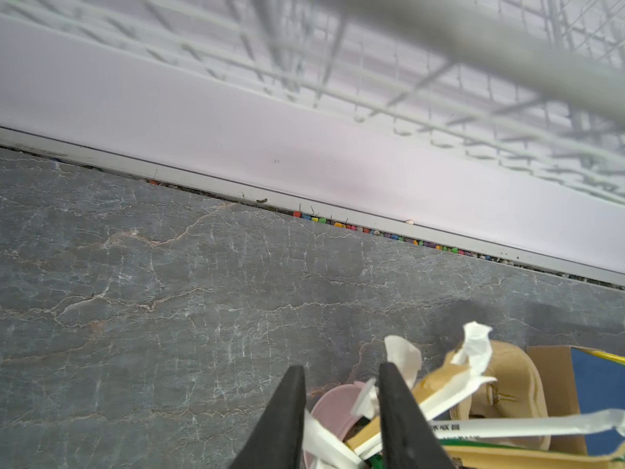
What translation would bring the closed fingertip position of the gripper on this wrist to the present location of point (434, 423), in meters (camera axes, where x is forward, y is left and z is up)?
(0.078, -0.074, -0.070)

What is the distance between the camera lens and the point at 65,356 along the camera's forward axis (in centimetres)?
26.7

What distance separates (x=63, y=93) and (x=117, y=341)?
0.236 metres

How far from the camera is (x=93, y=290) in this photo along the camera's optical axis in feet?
0.951

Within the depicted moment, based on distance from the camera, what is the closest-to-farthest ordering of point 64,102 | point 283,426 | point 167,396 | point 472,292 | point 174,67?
point 283,426, point 174,67, point 167,396, point 64,102, point 472,292

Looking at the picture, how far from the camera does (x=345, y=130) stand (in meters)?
0.266

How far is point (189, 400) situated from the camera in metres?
0.266

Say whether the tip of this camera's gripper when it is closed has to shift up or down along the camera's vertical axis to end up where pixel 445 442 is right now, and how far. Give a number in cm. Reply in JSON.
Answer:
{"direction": "down", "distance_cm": 7.7}

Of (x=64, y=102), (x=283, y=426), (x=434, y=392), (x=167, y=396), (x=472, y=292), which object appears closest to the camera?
(x=283, y=426)

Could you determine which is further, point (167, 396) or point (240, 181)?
point (240, 181)

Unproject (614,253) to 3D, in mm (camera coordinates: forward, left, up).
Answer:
(383, -493, -30)

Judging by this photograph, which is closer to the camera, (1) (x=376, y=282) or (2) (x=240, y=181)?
(1) (x=376, y=282)

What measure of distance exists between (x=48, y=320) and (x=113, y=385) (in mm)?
87

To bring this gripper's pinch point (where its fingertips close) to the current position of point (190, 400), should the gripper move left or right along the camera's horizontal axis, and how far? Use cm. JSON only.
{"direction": "left", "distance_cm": 12.3}

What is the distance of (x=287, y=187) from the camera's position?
36.7 centimetres

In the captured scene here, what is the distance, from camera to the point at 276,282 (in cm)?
31.6

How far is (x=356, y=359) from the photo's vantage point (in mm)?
296

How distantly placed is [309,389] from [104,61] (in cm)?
34.5

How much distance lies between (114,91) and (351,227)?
291mm

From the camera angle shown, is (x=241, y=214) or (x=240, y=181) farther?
(x=240, y=181)

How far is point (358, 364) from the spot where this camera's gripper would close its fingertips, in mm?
223

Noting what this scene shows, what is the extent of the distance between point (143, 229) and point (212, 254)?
8.0 centimetres

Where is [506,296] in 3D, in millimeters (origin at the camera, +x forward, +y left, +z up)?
(351, -278, -83)

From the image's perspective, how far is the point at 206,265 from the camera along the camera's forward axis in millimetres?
313

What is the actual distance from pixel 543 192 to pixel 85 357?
1.692ft

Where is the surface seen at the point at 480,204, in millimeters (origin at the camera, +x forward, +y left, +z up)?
(332, -226, 37)

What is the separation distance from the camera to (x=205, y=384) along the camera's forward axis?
27.2cm
